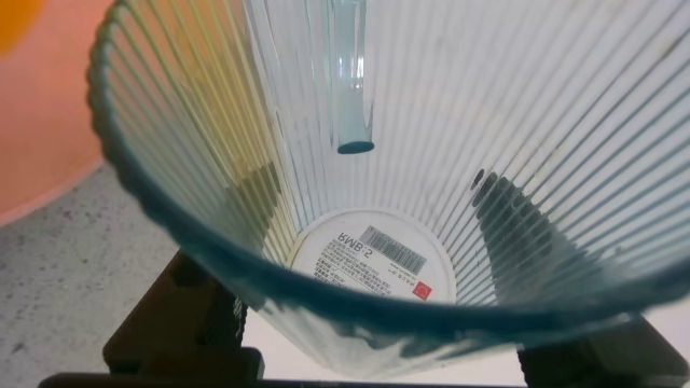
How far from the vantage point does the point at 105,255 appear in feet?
0.726

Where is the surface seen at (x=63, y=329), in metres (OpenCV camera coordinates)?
(-0.166, 0.078, 0.205)

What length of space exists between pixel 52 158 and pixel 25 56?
0.112 feet

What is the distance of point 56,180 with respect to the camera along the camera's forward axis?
87 millimetres

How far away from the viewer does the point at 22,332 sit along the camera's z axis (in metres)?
0.178

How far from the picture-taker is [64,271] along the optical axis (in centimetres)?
19.3

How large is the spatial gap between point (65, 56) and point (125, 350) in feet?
0.294

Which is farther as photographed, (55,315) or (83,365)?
(83,365)

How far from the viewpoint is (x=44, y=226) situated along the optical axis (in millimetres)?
172

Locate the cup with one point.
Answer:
(432,162)

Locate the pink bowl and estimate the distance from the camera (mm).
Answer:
(43, 119), 93 mm

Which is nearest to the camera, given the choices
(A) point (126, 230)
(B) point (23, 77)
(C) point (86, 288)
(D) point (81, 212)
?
(B) point (23, 77)

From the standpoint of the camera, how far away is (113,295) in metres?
0.243

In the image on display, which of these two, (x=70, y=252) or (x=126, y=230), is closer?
(x=70, y=252)

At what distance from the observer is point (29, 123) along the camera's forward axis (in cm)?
9.1

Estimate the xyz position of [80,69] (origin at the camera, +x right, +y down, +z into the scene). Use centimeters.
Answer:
(-7.8, -3.8, 10.2)

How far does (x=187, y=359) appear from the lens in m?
0.062

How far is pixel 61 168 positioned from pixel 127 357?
0.056 m
